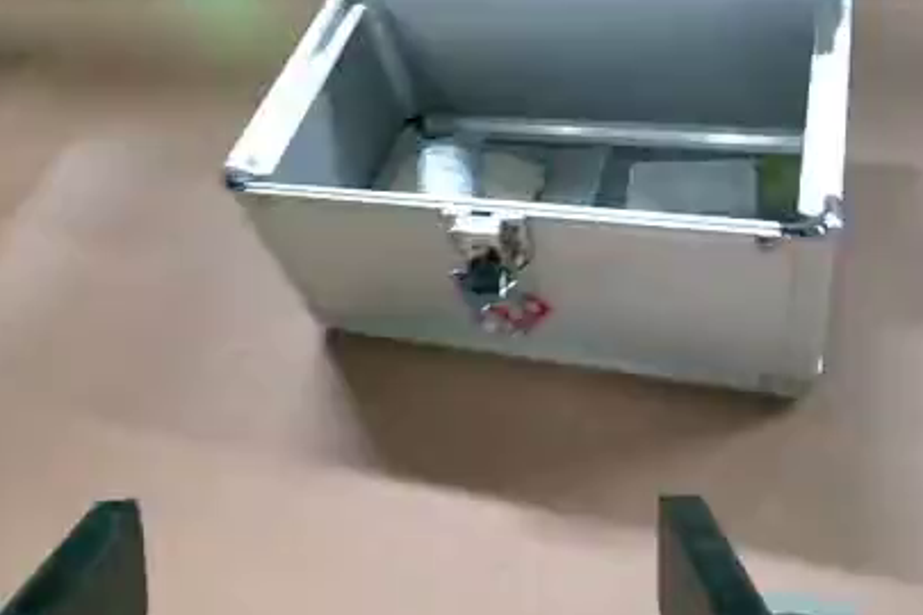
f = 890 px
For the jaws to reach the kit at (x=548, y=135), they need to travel 6.0 centimetres right, 4.7 centimetres up and 36.7 centimetres forward.
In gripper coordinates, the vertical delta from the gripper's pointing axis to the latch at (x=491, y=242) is 1.5 centimetres up.
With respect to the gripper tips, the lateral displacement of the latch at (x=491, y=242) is 2.1 centimetres right.
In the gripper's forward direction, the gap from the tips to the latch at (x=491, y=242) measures 18.8 centimetres.
